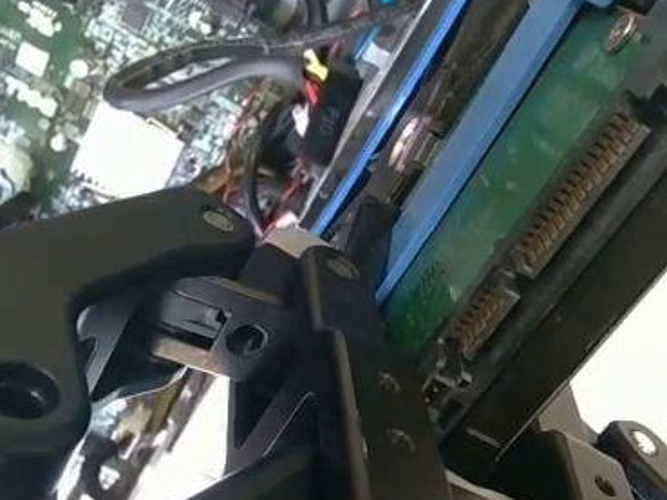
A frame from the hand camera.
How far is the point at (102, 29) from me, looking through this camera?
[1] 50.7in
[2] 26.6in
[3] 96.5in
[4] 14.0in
4

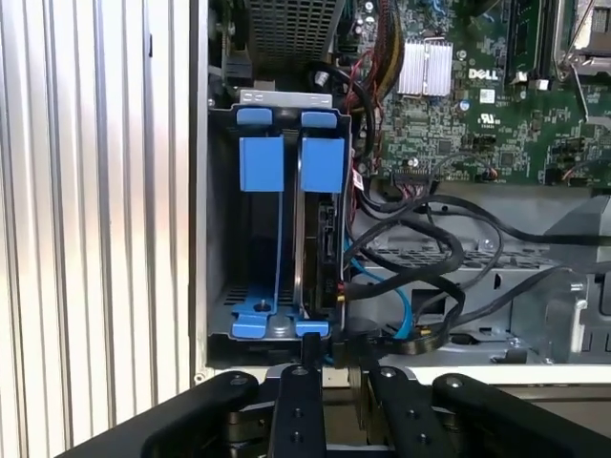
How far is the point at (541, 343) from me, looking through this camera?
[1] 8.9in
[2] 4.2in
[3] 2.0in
1

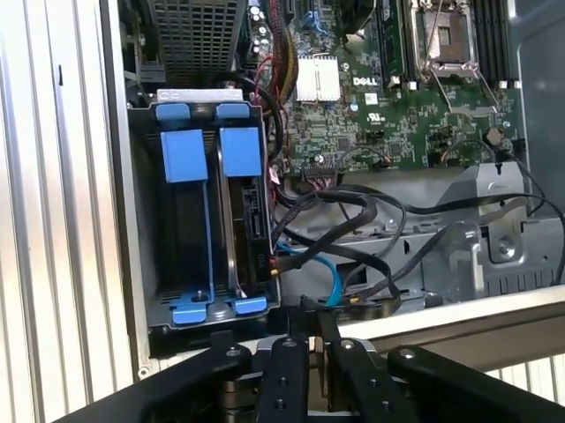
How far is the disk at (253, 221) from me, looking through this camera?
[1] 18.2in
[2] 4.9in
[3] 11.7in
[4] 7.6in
4

